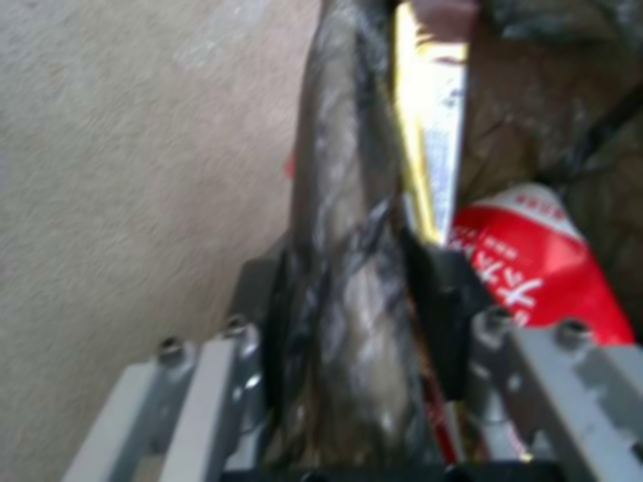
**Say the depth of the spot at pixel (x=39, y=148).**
30.3 centimeters

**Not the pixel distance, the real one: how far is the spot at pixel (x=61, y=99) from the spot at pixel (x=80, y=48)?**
4.5 centimeters

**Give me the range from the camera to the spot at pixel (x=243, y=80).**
37.5 centimeters

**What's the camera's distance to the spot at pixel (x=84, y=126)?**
31.9 centimeters

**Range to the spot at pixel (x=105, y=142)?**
32.4 centimeters

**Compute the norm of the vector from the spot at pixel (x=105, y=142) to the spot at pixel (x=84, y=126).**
2.1 centimeters

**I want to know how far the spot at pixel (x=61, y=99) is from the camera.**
31.4 centimeters

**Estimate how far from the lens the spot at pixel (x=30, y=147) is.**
30.1 centimeters

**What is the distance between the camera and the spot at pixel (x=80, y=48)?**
32.6 centimeters

